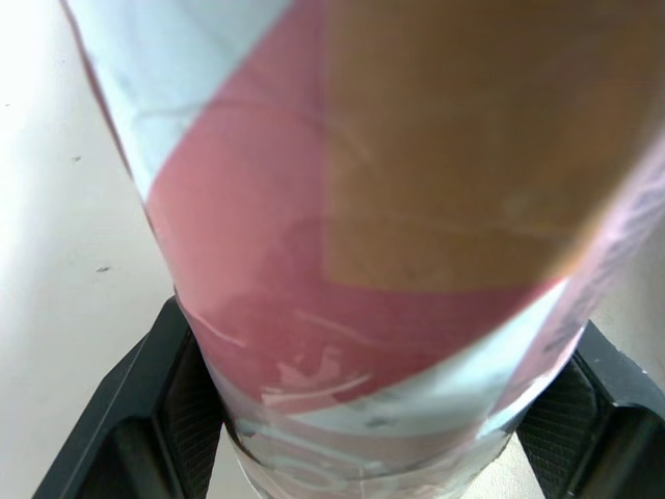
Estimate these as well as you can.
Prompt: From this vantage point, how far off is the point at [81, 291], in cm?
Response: 12.9 cm.

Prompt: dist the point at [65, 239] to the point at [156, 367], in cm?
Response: 9.7 cm.

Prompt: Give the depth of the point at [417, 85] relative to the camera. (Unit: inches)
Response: 1.7 in.

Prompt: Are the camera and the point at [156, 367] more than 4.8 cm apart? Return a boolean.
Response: True

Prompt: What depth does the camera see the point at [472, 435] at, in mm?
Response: 62 mm.

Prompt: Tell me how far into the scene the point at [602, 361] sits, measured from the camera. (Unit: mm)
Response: 64 mm.

